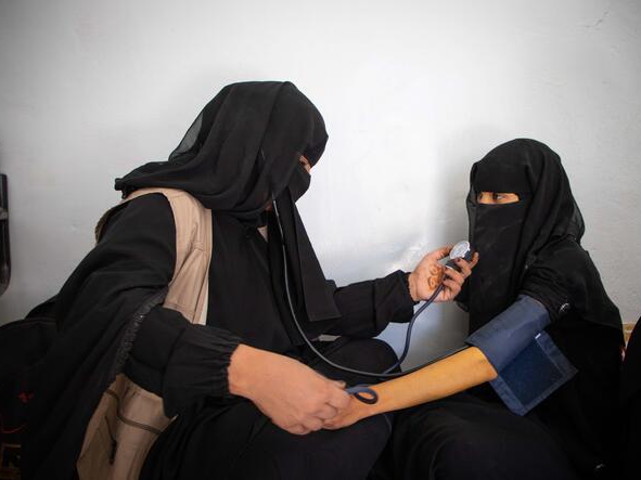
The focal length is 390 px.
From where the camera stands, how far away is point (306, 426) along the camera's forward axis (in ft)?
2.16

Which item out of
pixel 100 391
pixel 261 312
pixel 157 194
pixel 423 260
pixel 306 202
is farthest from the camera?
pixel 306 202

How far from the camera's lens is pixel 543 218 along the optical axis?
1.07m

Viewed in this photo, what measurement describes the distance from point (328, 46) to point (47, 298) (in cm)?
140

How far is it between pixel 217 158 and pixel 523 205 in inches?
32.5

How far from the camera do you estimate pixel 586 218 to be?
153 centimetres

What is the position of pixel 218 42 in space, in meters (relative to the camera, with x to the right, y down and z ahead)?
(-0.36, -0.69, 1.39)

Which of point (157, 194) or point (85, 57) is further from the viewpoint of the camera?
point (85, 57)

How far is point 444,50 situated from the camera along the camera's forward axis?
4.68 feet

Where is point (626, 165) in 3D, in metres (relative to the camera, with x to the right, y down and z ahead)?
(1.17, -0.29, 1.50)

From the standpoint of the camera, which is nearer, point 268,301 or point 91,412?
point 91,412

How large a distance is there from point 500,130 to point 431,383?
3.33 ft

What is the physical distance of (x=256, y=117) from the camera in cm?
94

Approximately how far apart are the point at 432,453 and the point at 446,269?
1.70 feet

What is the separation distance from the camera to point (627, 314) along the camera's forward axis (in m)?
1.57

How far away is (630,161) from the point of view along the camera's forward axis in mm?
1493

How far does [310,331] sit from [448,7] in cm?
123

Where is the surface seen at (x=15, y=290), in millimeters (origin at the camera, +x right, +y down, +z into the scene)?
(-1134, 190, 1481)

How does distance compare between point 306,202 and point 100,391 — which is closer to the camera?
point 100,391

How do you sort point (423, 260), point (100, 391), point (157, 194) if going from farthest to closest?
point (423, 260)
point (157, 194)
point (100, 391)

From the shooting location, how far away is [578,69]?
57.2 inches

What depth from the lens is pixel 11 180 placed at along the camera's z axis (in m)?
1.43

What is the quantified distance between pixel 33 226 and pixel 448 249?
58.3 inches
